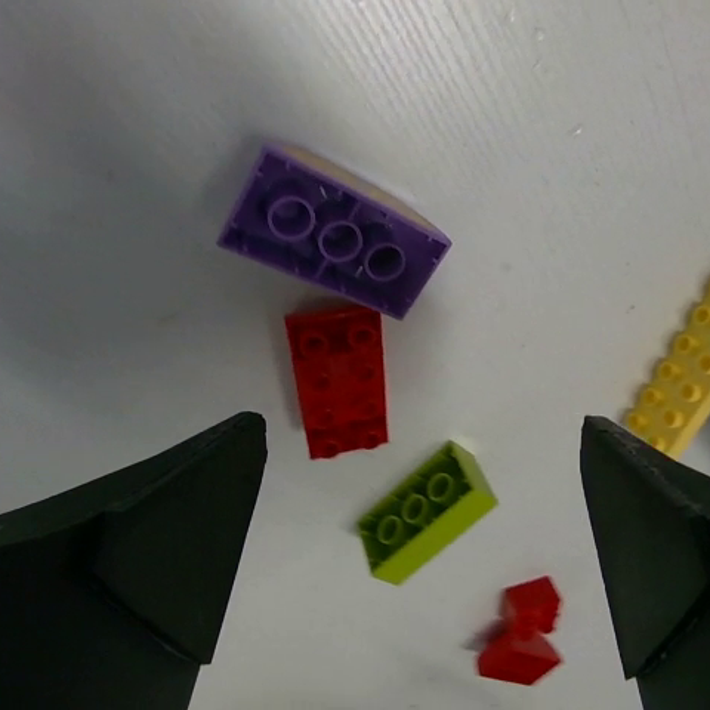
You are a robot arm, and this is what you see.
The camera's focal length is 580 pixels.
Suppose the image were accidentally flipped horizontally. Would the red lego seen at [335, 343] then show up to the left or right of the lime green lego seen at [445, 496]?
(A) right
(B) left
A

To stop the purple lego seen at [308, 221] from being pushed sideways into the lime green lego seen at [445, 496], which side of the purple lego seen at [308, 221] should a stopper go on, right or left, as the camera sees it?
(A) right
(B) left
A

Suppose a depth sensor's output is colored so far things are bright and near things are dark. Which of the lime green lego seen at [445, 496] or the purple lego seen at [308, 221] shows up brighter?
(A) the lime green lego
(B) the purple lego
A

